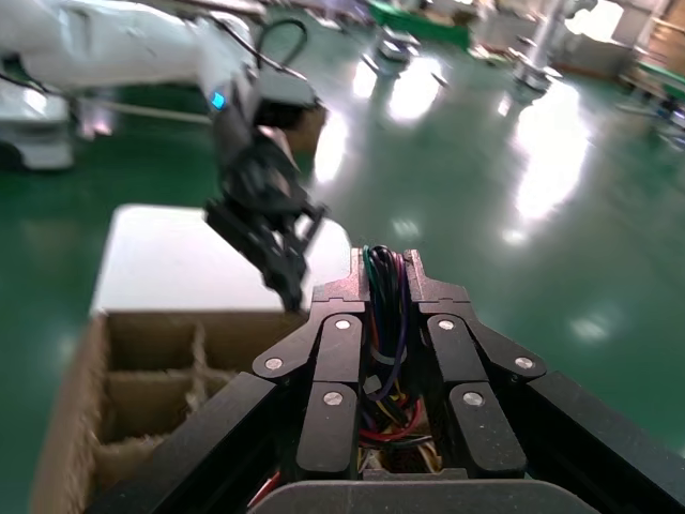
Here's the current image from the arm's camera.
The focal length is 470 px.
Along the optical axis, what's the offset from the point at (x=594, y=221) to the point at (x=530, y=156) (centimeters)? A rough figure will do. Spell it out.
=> Eighty centimetres
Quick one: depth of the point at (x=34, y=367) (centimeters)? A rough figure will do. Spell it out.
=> One hundred sixty-one centimetres
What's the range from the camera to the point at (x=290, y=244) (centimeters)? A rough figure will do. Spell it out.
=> Forty-five centimetres
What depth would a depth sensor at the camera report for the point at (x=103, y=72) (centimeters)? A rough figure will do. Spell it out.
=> Fifty-eight centimetres
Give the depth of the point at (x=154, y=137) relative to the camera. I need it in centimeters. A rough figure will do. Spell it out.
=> Three hundred one centimetres
